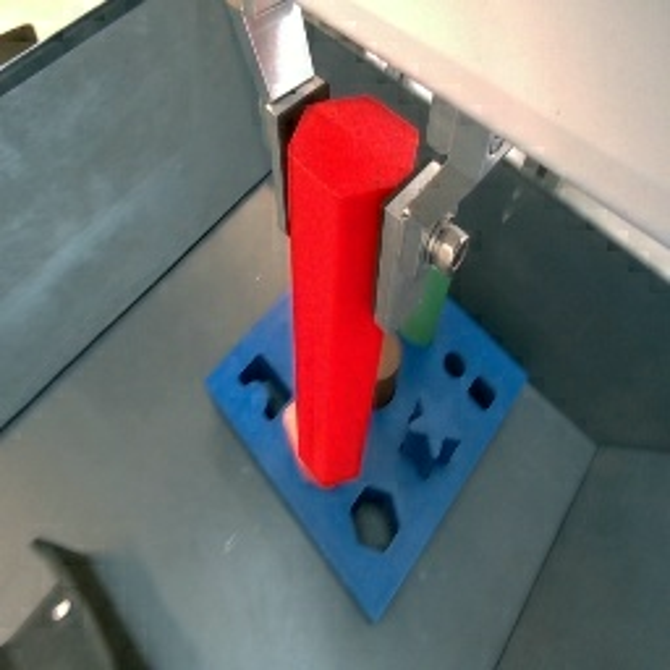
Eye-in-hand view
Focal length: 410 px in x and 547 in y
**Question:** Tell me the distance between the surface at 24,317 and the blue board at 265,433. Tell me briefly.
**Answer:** It's about 288 mm.

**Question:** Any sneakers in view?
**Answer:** no

